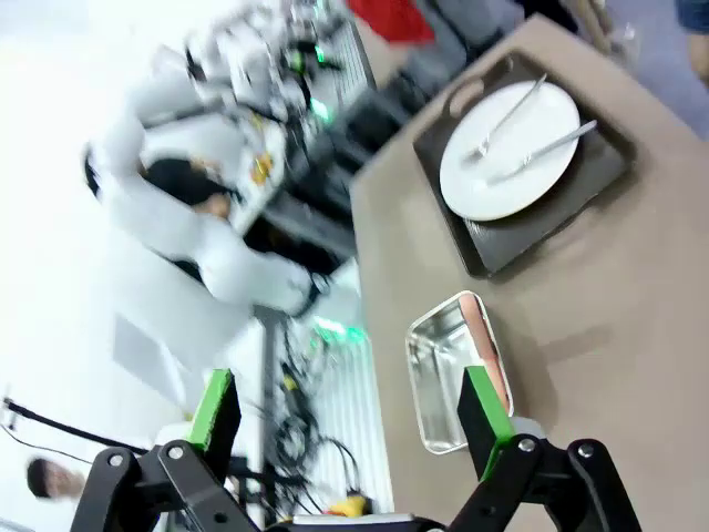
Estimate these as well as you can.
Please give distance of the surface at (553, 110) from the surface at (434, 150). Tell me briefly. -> Straight line: 10.4 inches.
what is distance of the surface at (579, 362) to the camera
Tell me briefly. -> Somewhere near 15.5 inches.
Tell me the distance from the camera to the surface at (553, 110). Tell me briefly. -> Maybe 20.8 inches.
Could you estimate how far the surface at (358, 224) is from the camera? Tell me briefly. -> Depth: 34.5 inches.
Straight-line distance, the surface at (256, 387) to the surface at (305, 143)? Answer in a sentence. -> It comes to 44.9 inches.
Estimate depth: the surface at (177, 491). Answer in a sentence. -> I'd estimate 3.3 inches.
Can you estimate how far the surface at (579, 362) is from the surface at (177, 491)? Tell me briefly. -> approx 16.9 inches
